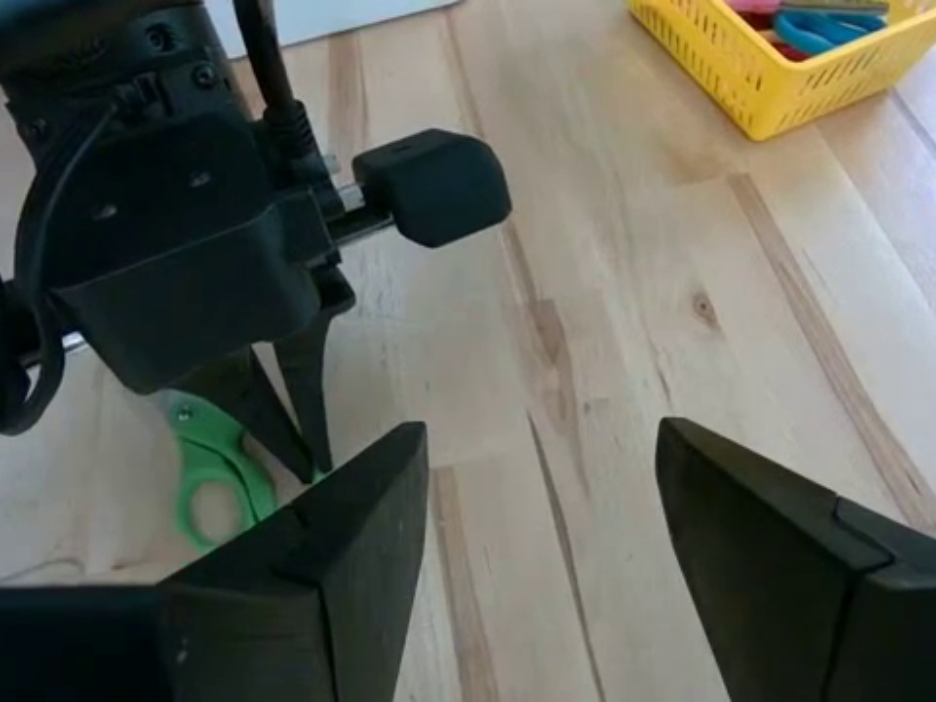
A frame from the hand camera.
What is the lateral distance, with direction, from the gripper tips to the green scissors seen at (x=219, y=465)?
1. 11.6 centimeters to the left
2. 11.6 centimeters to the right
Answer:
1.
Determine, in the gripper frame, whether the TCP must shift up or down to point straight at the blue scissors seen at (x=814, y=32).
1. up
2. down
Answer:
1.
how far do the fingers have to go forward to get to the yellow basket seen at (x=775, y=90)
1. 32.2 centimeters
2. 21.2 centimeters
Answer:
2.
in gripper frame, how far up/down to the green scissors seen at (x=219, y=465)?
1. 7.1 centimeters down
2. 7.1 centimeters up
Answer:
1.
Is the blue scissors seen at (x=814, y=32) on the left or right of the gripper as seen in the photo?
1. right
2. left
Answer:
1.
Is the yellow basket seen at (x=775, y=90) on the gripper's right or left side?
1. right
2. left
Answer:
1.
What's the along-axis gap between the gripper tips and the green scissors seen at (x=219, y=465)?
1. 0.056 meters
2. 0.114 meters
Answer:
2.
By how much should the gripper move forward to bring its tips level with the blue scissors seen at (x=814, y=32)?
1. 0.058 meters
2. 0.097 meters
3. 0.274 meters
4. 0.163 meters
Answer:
3.
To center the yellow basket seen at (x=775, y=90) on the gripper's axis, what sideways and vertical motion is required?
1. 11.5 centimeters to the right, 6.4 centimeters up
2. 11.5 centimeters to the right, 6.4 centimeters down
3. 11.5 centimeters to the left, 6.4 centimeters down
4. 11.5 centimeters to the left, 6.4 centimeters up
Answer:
1.
